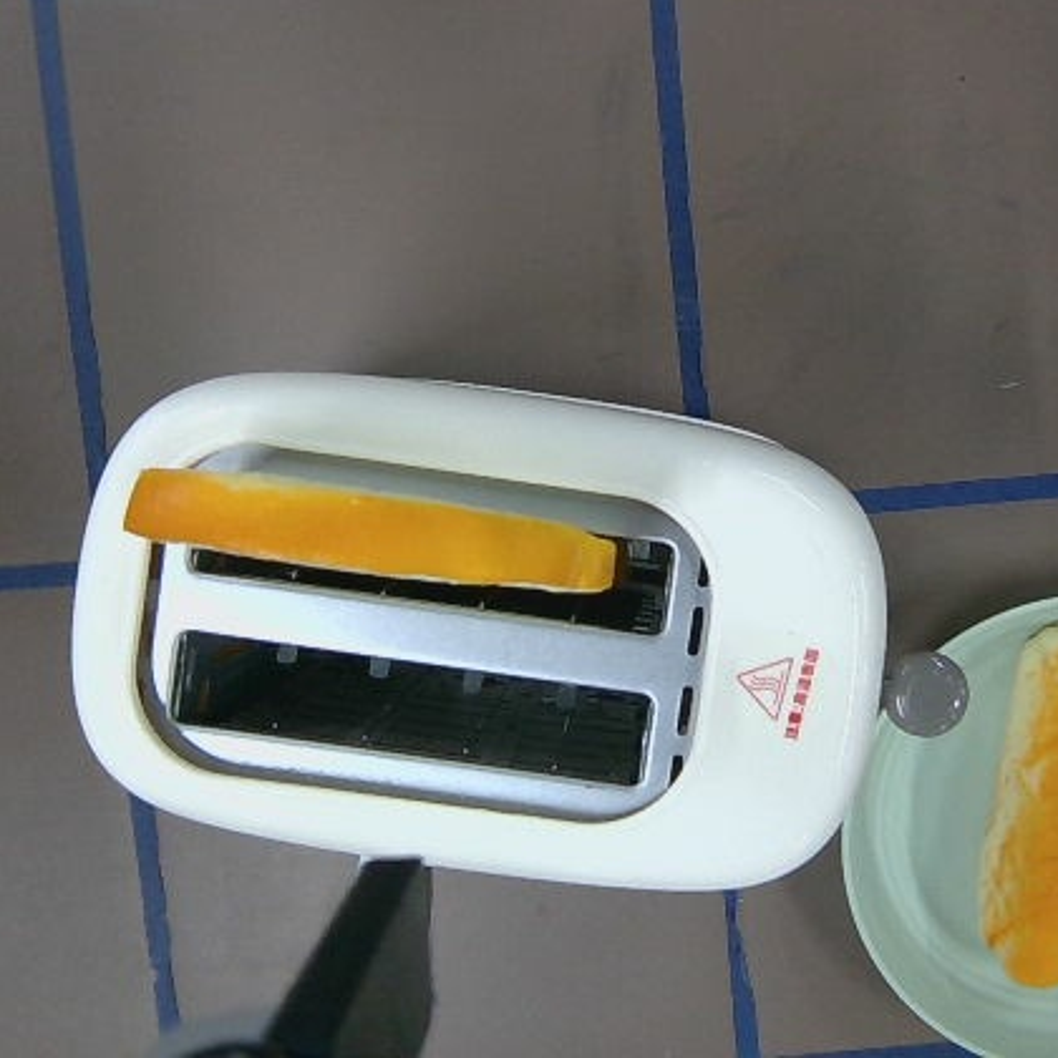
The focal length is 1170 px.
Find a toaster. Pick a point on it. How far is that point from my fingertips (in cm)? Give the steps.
Where the fingertips would meet: pixel (773, 875), depth: about 16.0 cm
Toaster: pixel (663, 729), depth: about 32.0 cm
Forward = object depth - fingertip depth = 32.0 - 16.0 = 16.0 cm
Right of the fingertips: about -1.8 cm
Down from the fingertips: about 1.8 cm
Total distance = sqrt(forward^2 + right^2 + down^2) = sqrt(16.0^2 + (-1.8)^2 + 1.8^2) = 16.2 cm
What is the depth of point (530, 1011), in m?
0.50
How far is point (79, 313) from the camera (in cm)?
47.2
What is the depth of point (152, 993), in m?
0.50
